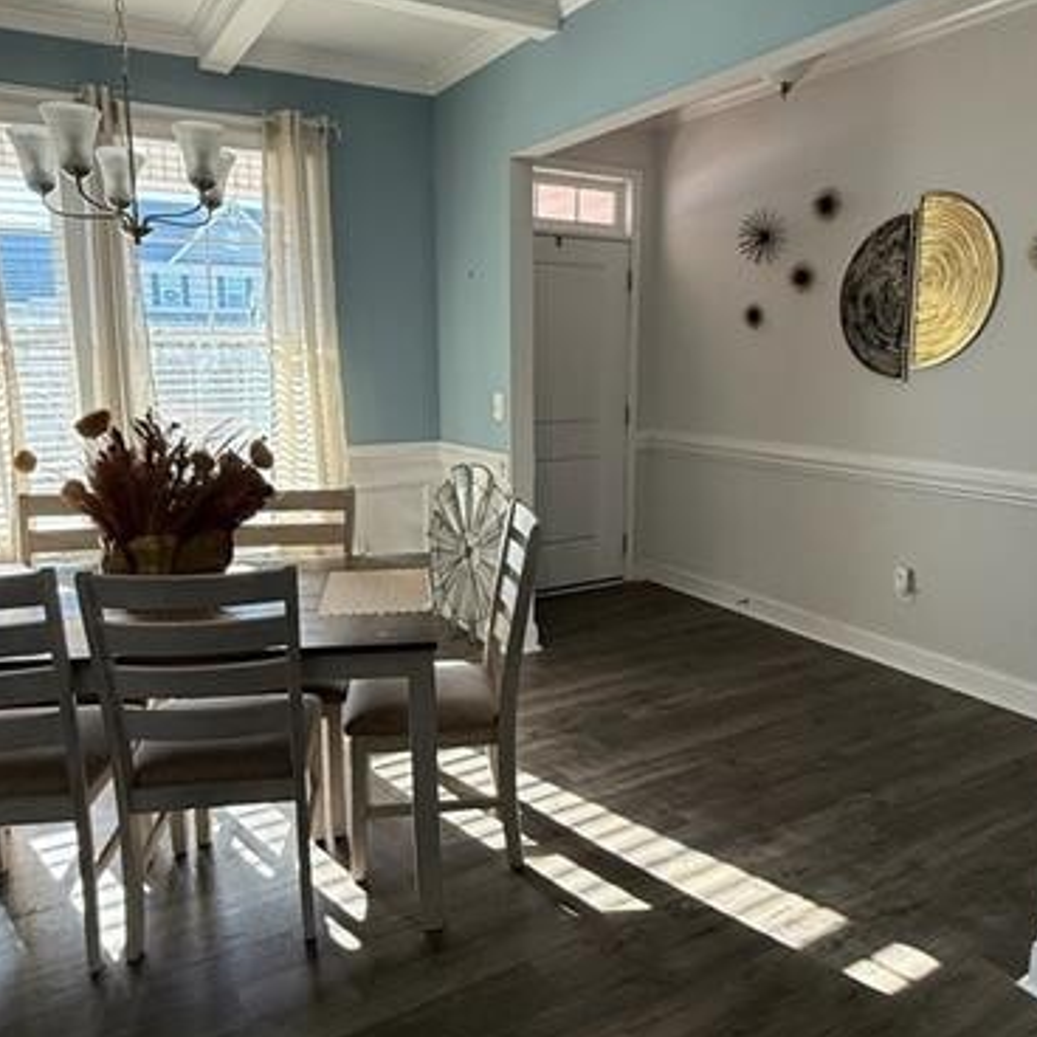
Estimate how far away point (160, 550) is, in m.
2.262
